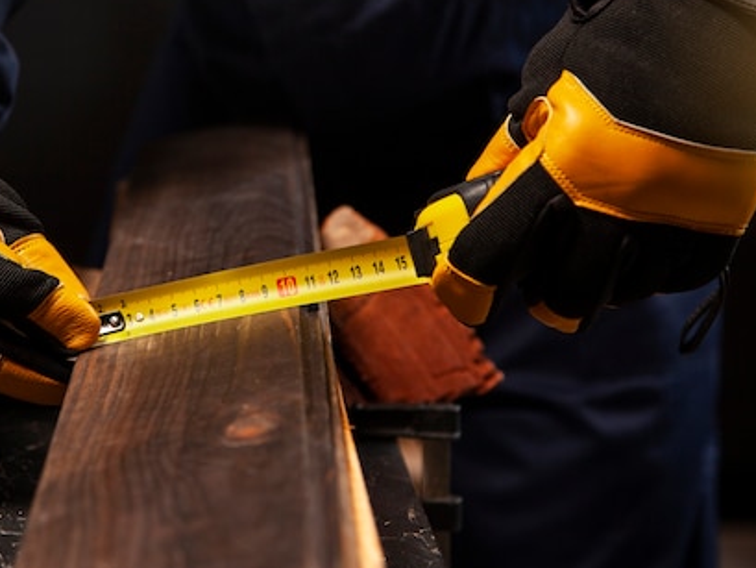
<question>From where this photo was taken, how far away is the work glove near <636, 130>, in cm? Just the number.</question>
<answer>92.7</answer>
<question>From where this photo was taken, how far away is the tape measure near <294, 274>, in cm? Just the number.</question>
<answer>96.8</answer>
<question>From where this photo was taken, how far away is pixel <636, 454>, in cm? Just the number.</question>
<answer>128.3</answer>
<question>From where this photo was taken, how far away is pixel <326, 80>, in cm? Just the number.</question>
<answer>123.8</answer>
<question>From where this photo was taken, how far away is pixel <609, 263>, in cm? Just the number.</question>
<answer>94.9</answer>
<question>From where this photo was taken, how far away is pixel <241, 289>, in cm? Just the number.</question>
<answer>96.7</answer>
